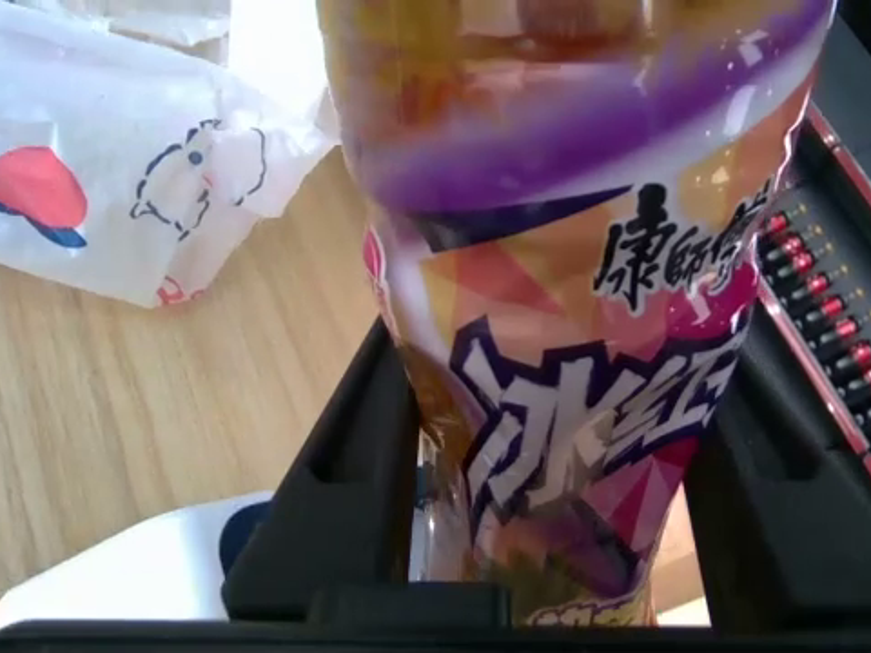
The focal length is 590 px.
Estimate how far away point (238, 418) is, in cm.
22.2
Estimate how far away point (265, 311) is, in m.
0.271
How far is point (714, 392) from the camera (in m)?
0.085
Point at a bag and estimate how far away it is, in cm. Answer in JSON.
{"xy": [113, 160], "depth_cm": 16.2}
